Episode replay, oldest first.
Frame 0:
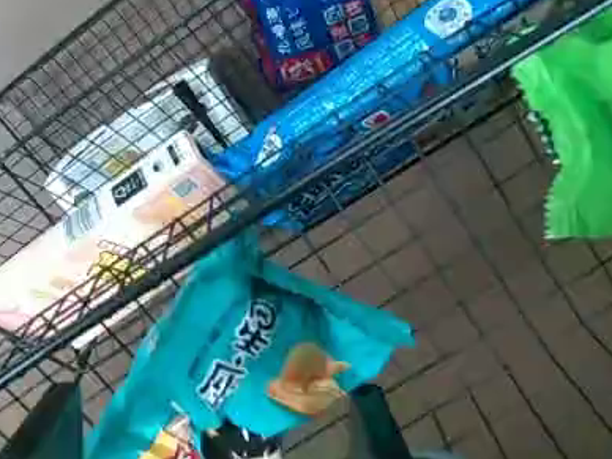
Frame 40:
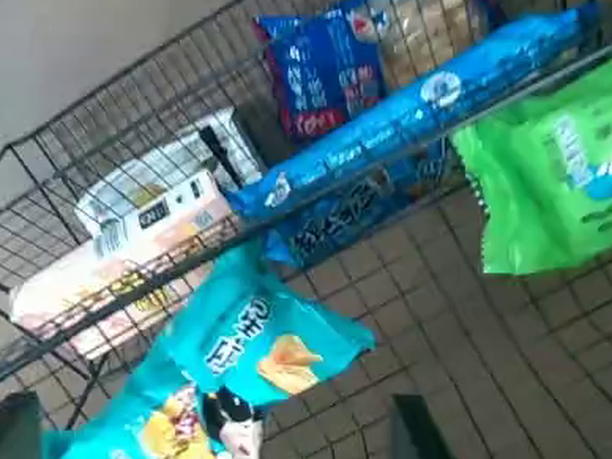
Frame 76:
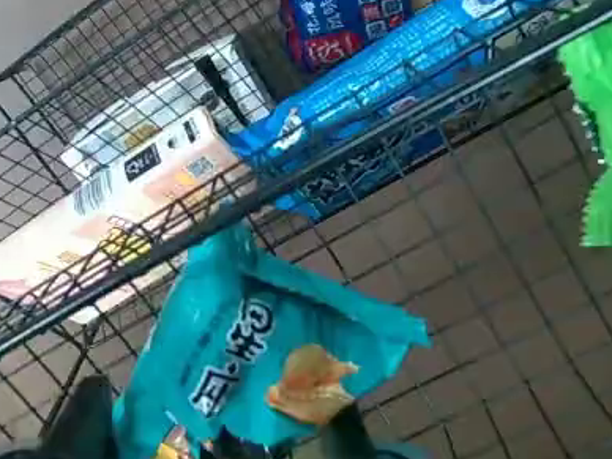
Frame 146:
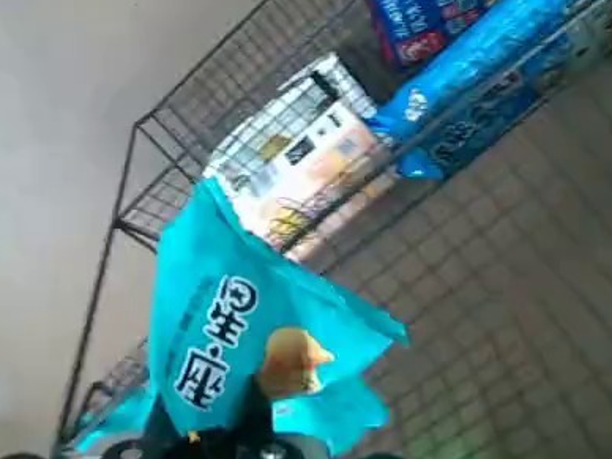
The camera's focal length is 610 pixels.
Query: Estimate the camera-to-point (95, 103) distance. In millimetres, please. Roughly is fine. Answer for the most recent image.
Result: Around 583 mm.
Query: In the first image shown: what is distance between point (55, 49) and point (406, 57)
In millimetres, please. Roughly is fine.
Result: Roughly 290 mm in a straight line.
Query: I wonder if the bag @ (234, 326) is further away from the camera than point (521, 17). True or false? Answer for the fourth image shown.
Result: False.
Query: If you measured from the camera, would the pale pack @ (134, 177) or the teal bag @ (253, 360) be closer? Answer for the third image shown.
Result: The teal bag.
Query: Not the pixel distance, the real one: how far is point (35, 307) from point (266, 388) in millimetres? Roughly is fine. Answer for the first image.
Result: The distance is about 236 mm.
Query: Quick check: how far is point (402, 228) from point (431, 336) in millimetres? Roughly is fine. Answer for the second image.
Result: Looks like 111 mm.
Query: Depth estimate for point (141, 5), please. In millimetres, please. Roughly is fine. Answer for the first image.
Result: Depth: 459 mm.
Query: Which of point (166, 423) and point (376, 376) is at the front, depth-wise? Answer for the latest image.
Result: The closer one is point (166, 423).
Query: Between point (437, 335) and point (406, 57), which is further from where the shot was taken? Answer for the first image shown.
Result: Point (437, 335) sits farther back.
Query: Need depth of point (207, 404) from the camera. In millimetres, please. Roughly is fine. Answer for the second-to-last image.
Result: About 137 mm from the camera.
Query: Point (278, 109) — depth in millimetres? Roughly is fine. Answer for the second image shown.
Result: 538 mm, roughly.
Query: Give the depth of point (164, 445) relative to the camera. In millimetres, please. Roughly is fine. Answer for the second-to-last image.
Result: Roughly 138 mm from the viewpoint.
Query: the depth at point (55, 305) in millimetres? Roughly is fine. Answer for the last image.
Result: I'd estimate 666 mm.
